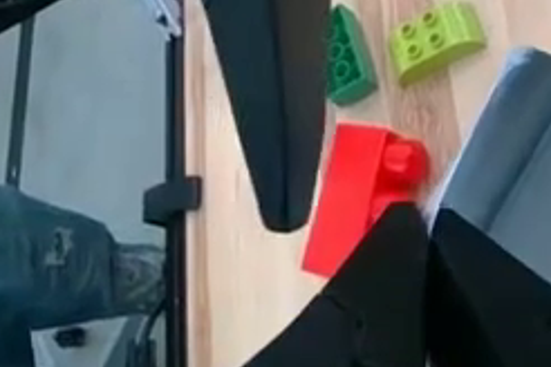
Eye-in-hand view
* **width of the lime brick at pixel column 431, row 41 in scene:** 3.6 cm
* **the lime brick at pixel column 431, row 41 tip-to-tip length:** 6.0 cm
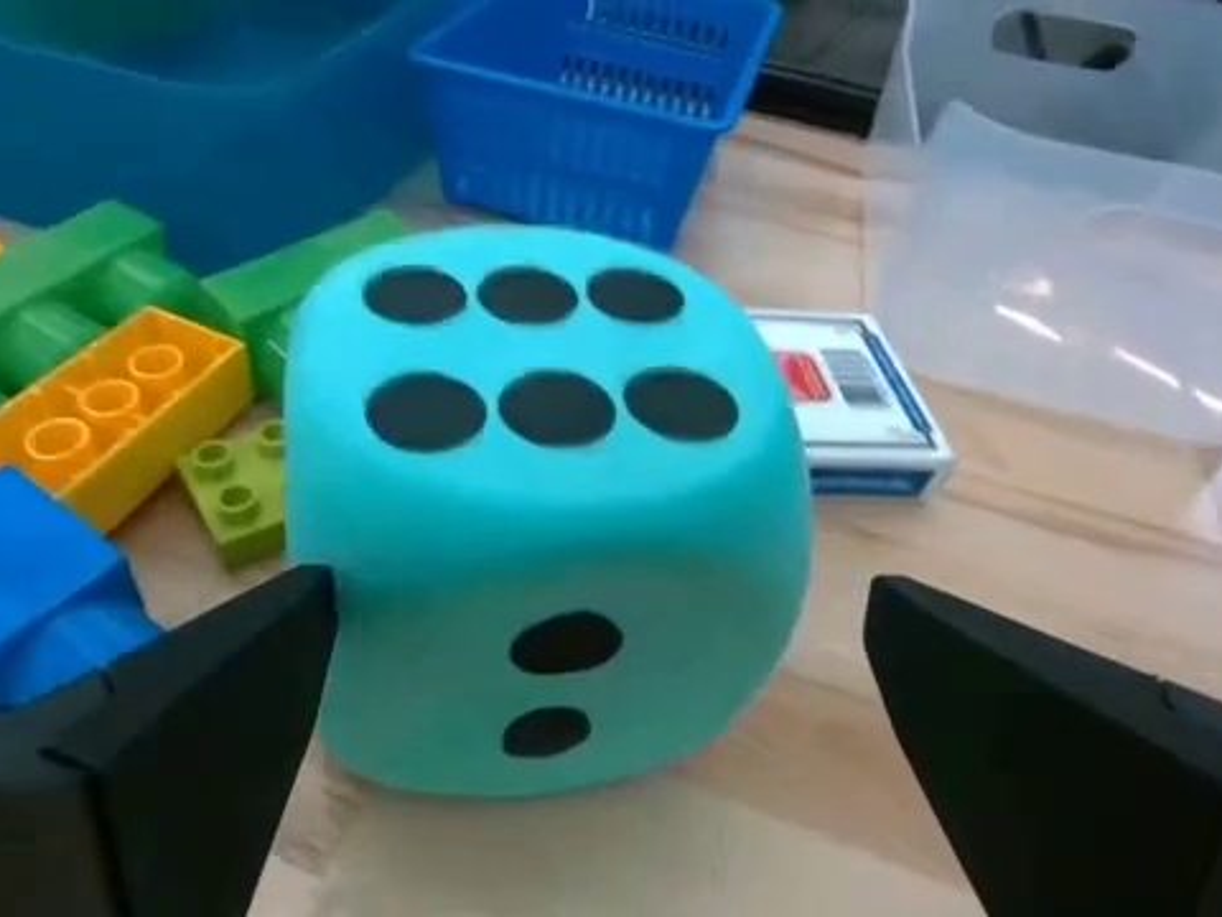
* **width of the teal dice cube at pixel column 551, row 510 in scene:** 7.5 cm
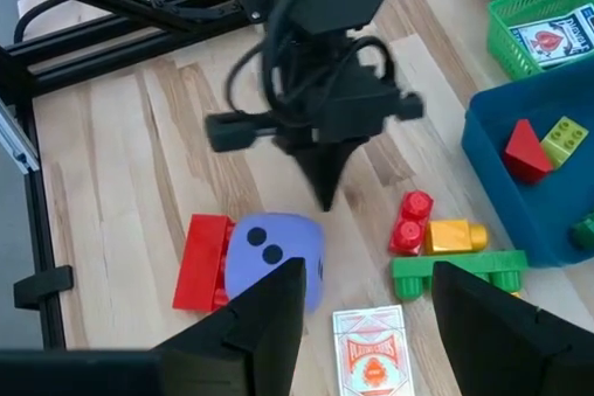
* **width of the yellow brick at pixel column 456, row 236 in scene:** 3.2 cm
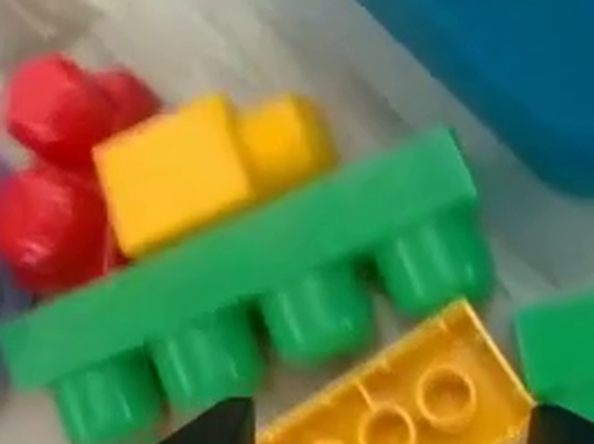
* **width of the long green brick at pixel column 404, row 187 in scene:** 2.0 cm
